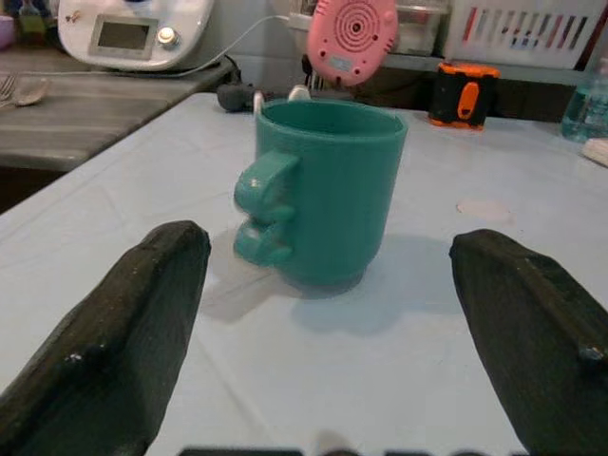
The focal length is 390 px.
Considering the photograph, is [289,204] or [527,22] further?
[527,22]

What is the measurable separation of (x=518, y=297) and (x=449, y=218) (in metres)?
0.265

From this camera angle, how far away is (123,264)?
73 mm

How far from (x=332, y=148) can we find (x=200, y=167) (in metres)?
0.239

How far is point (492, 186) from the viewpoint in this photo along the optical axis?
393 mm

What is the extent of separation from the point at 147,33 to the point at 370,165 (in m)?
0.698

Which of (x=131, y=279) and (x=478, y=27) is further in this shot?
(x=478, y=27)

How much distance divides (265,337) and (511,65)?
64.0 centimetres

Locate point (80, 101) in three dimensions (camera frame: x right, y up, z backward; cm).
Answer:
(-32.6, 17.9, -55.7)

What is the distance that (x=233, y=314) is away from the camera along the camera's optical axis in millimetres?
209

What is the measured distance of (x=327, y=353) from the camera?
19.1 centimetres

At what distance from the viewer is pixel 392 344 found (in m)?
0.199

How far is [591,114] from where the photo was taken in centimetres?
54.9

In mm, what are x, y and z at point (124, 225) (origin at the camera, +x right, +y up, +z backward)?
(-130, -1, -279)

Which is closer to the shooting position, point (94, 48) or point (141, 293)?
point (141, 293)

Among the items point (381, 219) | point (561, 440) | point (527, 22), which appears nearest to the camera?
point (561, 440)

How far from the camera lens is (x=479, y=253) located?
88 millimetres

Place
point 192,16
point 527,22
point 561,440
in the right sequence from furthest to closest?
point 192,16
point 527,22
point 561,440

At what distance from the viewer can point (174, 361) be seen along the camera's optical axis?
0.080m

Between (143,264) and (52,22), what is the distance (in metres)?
1.121

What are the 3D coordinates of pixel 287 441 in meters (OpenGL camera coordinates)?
(-0.007, -0.086, -0.152)

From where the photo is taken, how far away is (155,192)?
32.9 centimetres

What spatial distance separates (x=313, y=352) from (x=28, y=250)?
0.641ft
